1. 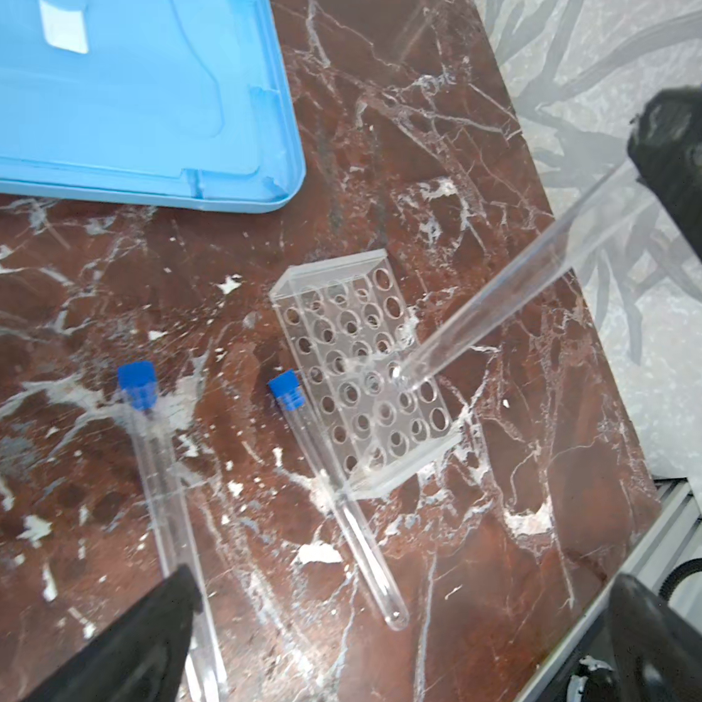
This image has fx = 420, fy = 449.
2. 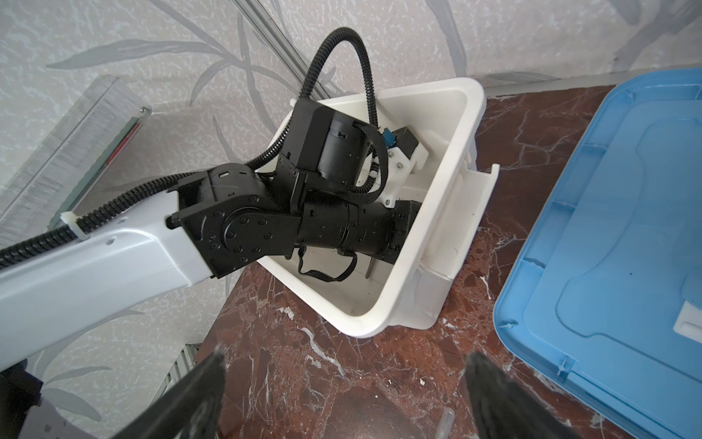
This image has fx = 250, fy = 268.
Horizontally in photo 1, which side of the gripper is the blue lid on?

left

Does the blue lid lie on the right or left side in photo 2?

right

